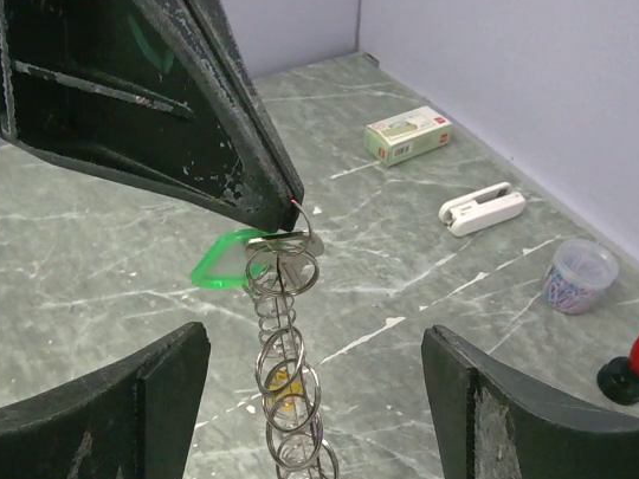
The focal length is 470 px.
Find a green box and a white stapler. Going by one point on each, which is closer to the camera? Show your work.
Green box: pixel (399, 137), depth ≈ 61.0 cm
White stapler: pixel (494, 205), depth ≈ 54.7 cm
Comparison: 54.7 < 61.0
Closer to the camera: white stapler
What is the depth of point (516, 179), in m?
0.626
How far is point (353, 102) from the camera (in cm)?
72.9
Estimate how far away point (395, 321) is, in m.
0.472
